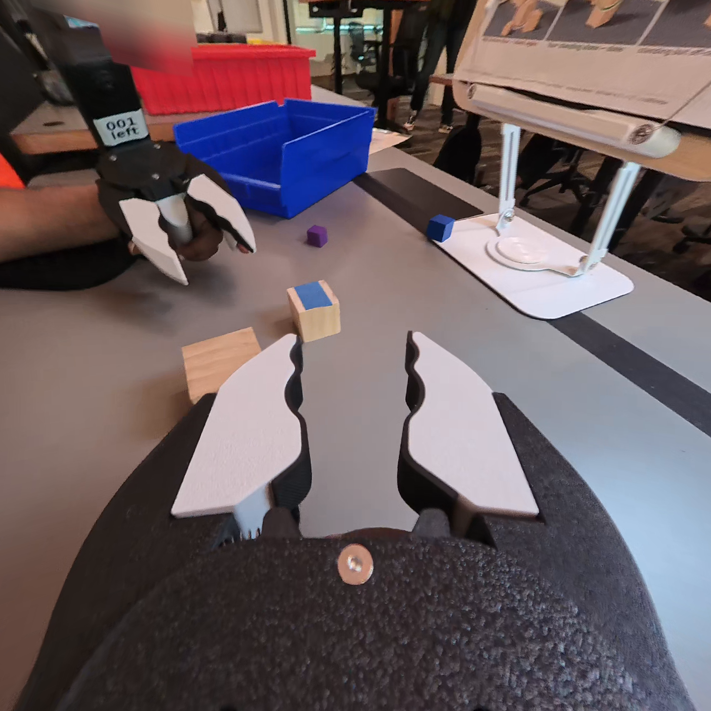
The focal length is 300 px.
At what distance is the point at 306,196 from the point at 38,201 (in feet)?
1.055

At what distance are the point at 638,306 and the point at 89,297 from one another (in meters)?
0.612

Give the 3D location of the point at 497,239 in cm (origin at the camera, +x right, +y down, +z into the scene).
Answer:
(19.8, -16.2, 41.5)

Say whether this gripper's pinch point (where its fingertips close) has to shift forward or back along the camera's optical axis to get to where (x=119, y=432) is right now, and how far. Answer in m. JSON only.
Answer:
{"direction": "forward", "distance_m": 0.081}

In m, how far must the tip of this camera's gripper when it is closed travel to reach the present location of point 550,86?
0.307

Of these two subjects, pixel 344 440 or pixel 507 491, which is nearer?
pixel 507 491

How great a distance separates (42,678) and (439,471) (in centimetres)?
7.1

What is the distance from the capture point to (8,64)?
852 mm

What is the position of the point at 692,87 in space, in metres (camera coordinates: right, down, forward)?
(0.215, -0.171, 0.190)

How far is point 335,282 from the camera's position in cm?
35.8

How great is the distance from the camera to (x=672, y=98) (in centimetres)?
19.7

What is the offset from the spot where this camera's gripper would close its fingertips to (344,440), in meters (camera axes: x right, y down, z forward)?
(-0.008, 0.072, 0.079)

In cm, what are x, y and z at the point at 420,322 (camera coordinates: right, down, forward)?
(6.8, -3.4, 31.1)

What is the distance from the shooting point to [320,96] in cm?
87.6

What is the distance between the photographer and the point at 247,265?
1.254 ft

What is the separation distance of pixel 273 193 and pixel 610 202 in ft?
1.314

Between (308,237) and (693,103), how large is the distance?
35.7cm

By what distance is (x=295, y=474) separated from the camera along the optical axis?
7.0 centimetres

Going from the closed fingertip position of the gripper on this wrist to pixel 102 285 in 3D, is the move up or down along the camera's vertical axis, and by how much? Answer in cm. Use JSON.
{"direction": "up", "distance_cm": 7.3}

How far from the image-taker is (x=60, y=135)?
1.869 feet

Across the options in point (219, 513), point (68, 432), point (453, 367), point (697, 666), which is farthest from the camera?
point (68, 432)

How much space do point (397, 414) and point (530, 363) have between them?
0.456 ft

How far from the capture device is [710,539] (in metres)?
0.182

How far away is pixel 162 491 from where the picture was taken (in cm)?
6.4

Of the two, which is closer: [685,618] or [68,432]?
[685,618]

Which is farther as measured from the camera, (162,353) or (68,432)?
(162,353)

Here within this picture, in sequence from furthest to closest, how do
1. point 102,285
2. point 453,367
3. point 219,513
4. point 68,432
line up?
point 102,285, point 68,432, point 453,367, point 219,513
